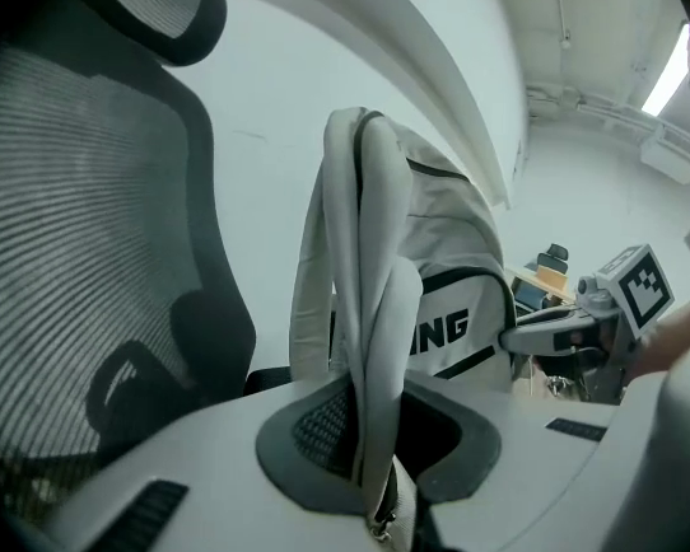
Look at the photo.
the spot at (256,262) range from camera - 45cm
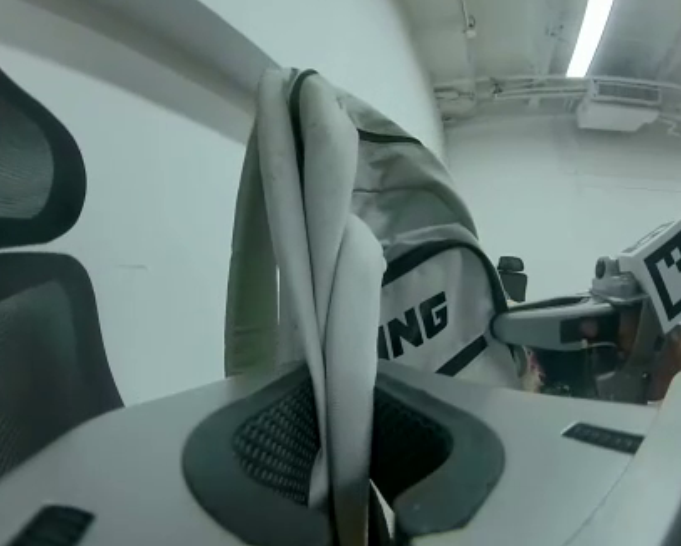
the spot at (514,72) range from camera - 186cm
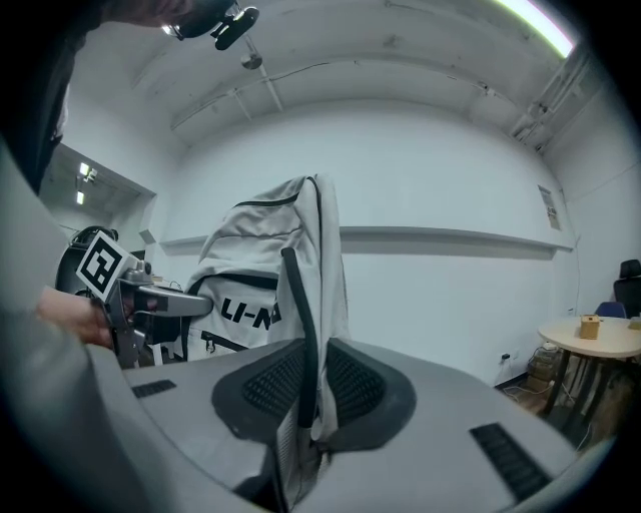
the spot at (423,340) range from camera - 84cm
